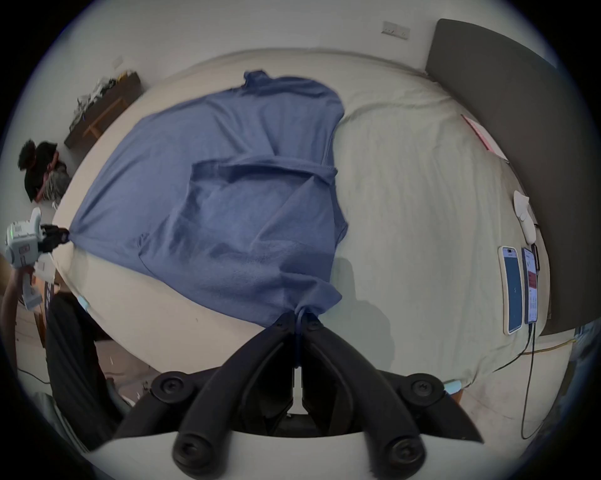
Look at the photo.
**Question:** Is the separation between point (429, 160) and the camera under 11 centimetres? Yes or no?
**Answer:** No.

**Question:** Which one's further back, point (362, 341) or point (355, 228)?
**Answer:** Point (355, 228).

**Question:** Quick one: depth of point (244, 336), in centimetres? A rough figure will do.
**Answer:** 15 centimetres.

**Question:** What's the depth of point (418, 228) in this frame, in centimetres? A rough figure will do.
**Answer:** 20 centimetres.

